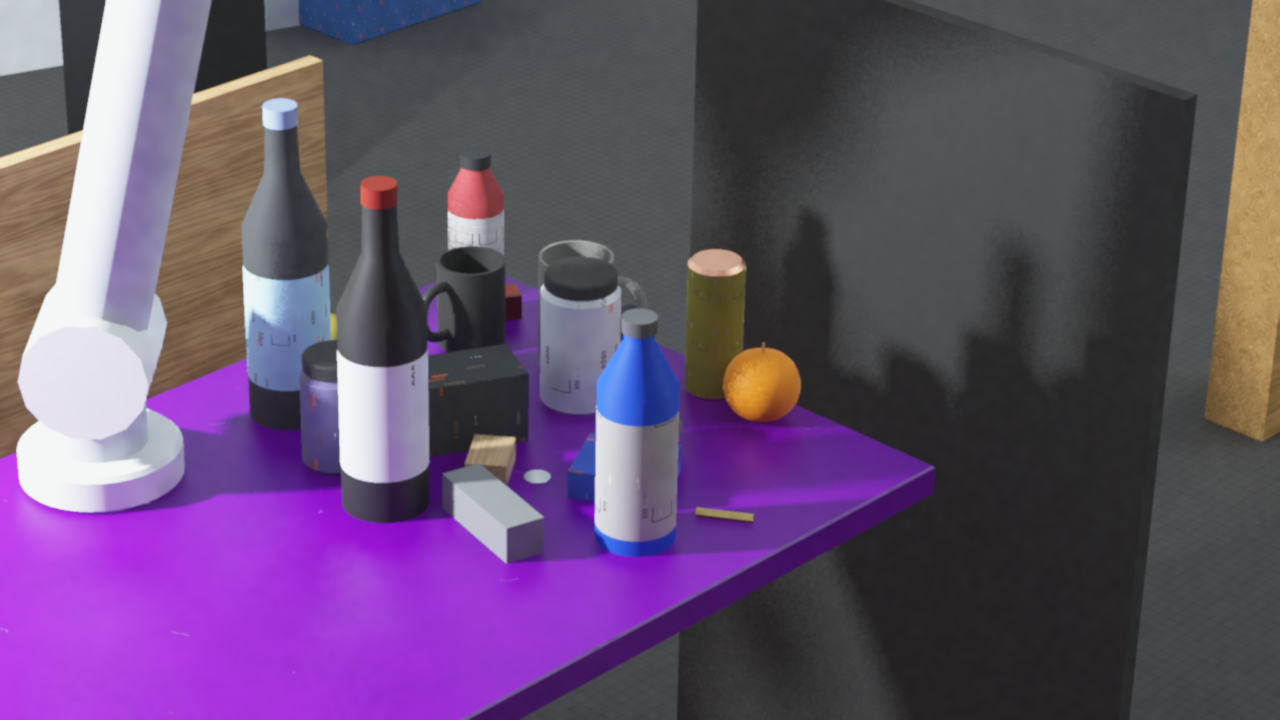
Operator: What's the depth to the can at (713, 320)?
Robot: ~9.2 feet
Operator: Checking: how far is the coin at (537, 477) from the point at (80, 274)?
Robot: ~1.4 feet
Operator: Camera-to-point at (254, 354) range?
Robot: ~9.0 feet
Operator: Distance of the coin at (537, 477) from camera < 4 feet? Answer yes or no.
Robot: no
